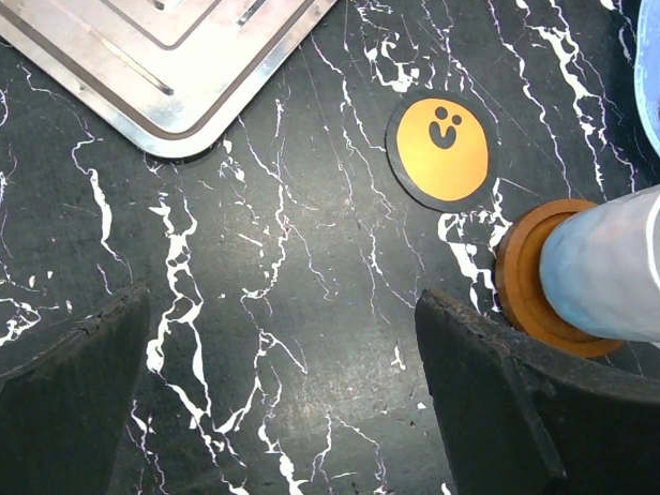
When adding a border on one side to centre the white mug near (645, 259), which side is left without a border, right or left?
a. left
b. right
-> a
If this picture were projected onto a translucent screen, which side would the white mug be on for someone watching from behind it: right or left?
a. right
b. left
-> b
